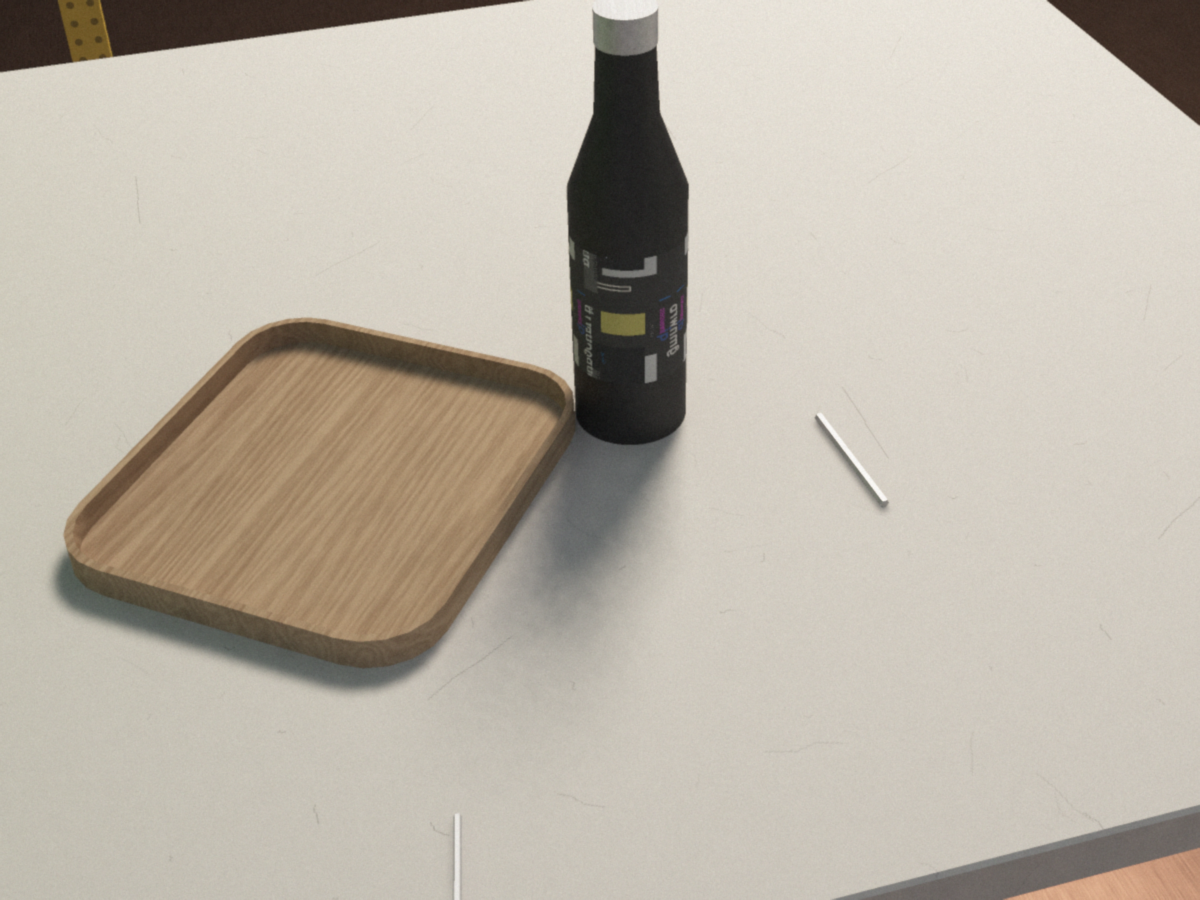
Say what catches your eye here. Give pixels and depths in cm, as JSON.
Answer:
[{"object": "bottle", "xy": [628, 242], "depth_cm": 77.8}, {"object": "tray", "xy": [326, 490], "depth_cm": 82.8}]

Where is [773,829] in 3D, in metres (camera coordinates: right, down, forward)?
(0.071, 0.154, 0.660)

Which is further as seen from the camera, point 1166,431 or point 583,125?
point 583,125

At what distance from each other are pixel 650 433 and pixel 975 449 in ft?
0.557

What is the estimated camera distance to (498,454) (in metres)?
0.848

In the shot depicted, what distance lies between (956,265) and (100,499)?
20.31 inches

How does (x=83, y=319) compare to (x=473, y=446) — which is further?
(x=83, y=319)

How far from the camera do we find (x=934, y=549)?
788mm

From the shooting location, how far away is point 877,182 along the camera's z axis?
106.4 cm

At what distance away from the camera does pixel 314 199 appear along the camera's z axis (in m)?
1.064

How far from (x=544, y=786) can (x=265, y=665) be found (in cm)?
14.8

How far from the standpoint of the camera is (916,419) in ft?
2.846

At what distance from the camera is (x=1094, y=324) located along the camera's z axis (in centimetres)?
93.3

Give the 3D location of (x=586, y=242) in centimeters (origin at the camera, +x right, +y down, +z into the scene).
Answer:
(-0.7, -10.1, 78.7)

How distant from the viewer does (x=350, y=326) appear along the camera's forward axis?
91.8cm

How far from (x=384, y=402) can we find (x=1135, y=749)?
0.426 metres

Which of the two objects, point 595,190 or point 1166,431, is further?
point 1166,431

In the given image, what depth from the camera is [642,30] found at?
0.728 metres
